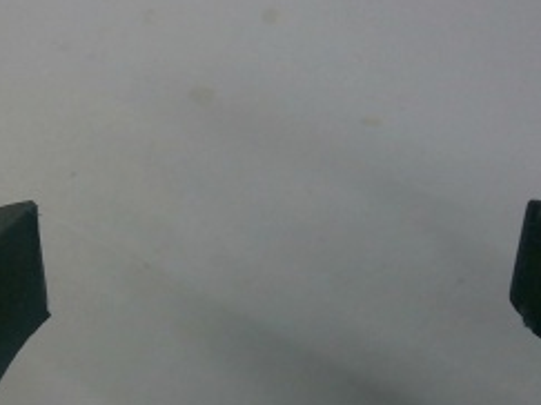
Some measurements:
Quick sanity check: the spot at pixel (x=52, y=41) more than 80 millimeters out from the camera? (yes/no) Yes
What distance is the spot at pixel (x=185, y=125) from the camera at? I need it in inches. ~6.5 inches
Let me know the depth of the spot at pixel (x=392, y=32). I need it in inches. ~7.0 inches
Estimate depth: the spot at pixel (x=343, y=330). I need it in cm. ~13.8 centimeters
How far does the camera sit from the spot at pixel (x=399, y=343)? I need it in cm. ~13.6 centimeters
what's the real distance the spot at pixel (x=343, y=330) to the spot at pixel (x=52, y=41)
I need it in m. ~0.152 meters
